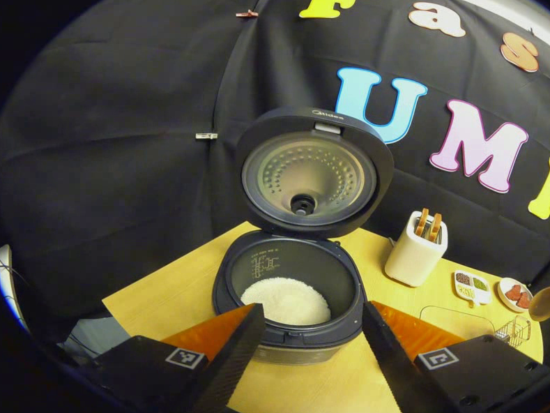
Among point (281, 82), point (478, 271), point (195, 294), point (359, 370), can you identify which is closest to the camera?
point (359, 370)

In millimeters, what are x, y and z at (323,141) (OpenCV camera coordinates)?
(59, -93, 266)

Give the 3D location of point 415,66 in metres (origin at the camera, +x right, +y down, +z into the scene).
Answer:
(0.466, -0.573, 0.517)

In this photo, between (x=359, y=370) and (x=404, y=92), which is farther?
(x=404, y=92)

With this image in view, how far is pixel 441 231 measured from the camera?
0.49m

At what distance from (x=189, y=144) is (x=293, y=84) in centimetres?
50.6

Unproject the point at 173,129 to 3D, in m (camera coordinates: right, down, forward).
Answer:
(-0.410, -0.331, 0.759)

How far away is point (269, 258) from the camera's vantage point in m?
0.41

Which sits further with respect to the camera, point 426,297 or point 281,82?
point 281,82

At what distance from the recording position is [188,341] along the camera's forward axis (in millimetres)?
88

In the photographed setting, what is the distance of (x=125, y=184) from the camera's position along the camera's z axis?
67.0 cm

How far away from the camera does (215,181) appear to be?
101.6 centimetres

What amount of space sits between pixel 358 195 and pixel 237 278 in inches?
9.95

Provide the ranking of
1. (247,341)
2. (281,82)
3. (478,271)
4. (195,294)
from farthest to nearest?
(281,82)
(478,271)
(195,294)
(247,341)

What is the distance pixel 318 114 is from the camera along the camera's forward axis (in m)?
0.24

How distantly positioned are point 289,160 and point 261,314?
0.23m

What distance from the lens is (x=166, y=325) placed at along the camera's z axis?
1.093 ft

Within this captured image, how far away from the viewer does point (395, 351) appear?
0.07 metres

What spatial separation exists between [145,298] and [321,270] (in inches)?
14.93

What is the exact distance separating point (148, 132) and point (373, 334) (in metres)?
0.86

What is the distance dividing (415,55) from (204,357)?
3.153 feet

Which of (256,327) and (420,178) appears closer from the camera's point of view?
(256,327)

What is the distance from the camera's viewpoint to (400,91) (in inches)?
23.24
